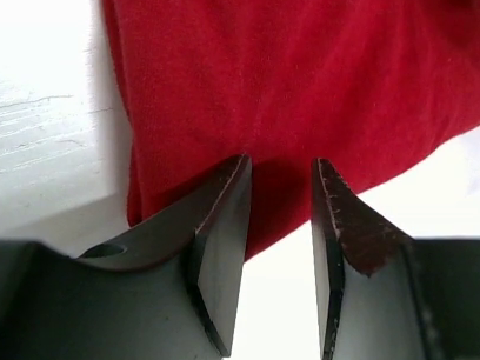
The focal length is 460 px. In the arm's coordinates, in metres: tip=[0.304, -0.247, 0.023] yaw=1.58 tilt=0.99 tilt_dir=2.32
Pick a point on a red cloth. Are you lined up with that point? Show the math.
Red cloth: pixel (315, 30)
Going straight down, the gripper lands at: (258, 160)
Gap right in the picture ≈ 0.026 m
Gap up in the picture ≈ 0.042 m
Picture right, in the arm's axes = (cos(yaw), sin(yaw)) = (cos(1.58), sin(1.58)) = (-0.009, 1.000)
Picture up, in the arm's axes = (-sin(yaw), cos(yaw)) = (-1.000, -0.009)
Move = gap right × picture right + gap up × picture up = 0.026 × (-0.009, 1.000) + 0.042 × (-1.000, -0.009) = (-0.042, 0.026) m
Goal = tip + move = (0.304, -0.247) + (-0.042, 0.026) = (0.262, -0.221) m
Length of the move = √((-0.042)² + 0.026²) = 0.049 m
Lined up (within 0.02 m)? 0.049 ≥ 0.02, so no
